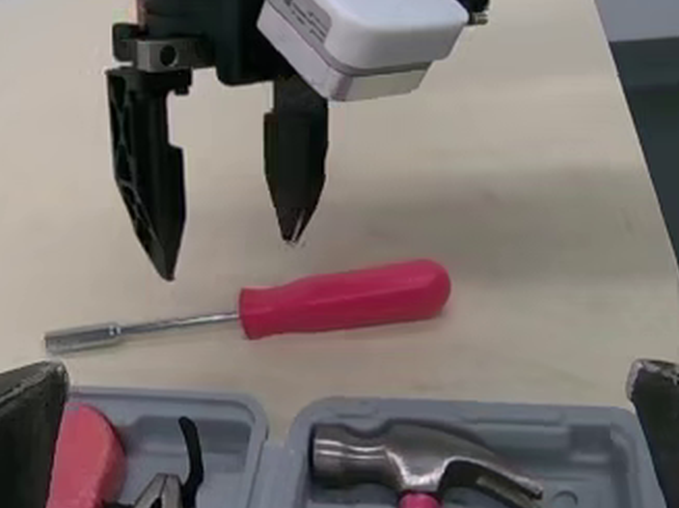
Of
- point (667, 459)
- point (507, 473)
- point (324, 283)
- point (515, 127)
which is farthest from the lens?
point (515, 127)

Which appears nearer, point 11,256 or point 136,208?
point 136,208

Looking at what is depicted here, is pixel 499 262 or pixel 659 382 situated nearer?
pixel 659 382

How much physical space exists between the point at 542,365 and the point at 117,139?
0.173m

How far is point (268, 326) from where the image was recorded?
1.079ft

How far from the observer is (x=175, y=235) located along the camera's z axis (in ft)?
0.996

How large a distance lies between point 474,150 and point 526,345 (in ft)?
0.421

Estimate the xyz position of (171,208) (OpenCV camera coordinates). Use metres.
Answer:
(-0.061, -0.016, 0.296)

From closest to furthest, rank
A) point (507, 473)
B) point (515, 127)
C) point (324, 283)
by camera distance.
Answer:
point (507, 473) < point (324, 283) < point (515, 127)

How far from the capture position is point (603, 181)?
14.92 inches

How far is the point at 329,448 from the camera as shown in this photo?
0.884 feet

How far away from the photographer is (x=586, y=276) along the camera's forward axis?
1.099ft

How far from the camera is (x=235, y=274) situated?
361mm

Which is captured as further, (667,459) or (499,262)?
(499,262)

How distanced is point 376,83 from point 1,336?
0.222 meters

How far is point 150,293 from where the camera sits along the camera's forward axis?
35.9 cm

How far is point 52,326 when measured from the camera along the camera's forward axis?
1.158 ft

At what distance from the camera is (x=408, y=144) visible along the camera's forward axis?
1.367 feet

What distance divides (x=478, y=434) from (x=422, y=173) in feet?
0.531

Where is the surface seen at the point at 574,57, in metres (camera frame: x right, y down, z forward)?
(0.126, -0.106, 0.459)

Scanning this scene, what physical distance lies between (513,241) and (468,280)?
1.20 inches

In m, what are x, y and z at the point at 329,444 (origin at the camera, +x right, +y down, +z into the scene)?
(-0.003, 0.064, 0.270)

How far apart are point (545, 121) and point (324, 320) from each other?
16.8 cm
